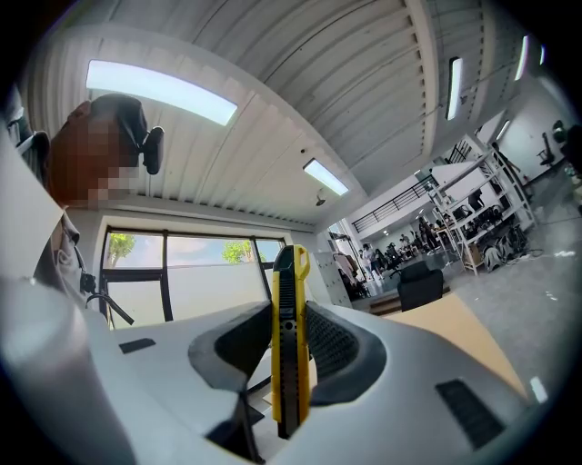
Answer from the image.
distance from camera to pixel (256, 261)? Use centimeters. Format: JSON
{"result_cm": 276.7}

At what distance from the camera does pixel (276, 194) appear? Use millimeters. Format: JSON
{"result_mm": 2426}

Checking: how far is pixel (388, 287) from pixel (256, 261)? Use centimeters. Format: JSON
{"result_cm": 365.0}

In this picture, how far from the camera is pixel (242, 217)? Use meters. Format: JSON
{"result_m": 2.491}

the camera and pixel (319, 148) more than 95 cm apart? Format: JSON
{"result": true}

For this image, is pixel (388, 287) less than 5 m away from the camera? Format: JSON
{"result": true}

